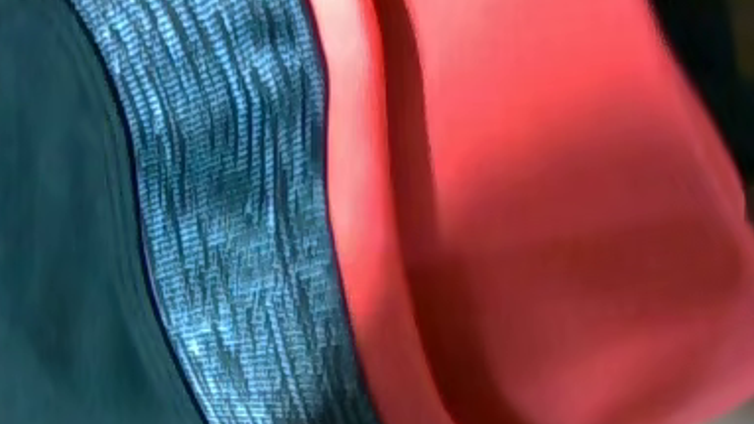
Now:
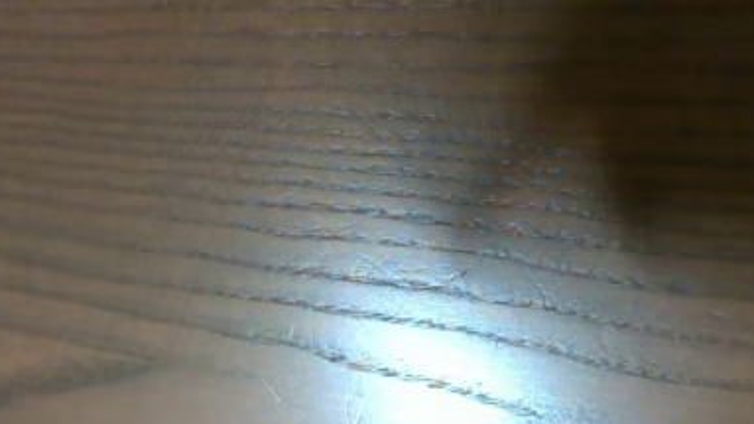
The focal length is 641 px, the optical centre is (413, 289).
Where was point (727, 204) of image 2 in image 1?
out of view
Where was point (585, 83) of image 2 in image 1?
out of view
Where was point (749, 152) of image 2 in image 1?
out of view
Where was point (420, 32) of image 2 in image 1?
out of view
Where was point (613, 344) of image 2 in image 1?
out of view
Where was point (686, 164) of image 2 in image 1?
out of view
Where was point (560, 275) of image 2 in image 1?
out of view
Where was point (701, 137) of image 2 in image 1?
out of view
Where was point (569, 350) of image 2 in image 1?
out of view
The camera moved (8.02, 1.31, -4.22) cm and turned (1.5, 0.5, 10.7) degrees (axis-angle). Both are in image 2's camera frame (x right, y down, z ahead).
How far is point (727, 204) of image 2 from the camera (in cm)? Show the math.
In image 1: out of view, so can't triangulate
Depth by eye: about 12.2 cm
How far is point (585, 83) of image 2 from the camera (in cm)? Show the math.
In image 1: out of view, so can't triangulate
Depth by eye: about 12.1 cm
